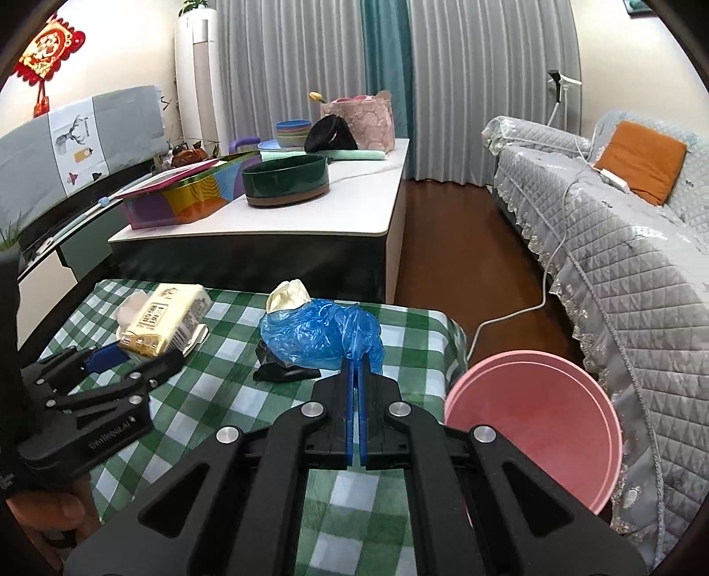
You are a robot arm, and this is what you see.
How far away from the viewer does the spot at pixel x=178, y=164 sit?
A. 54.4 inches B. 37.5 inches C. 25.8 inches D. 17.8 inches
D
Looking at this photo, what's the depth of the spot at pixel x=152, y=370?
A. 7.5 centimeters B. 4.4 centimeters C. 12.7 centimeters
C
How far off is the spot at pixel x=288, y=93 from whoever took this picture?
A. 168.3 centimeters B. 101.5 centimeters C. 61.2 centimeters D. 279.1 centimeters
A
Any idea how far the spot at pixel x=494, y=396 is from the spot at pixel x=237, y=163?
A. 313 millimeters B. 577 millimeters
B
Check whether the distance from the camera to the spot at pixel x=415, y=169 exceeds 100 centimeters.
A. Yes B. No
A
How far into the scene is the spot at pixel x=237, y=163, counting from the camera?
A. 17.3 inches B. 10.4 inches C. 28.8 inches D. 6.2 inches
A
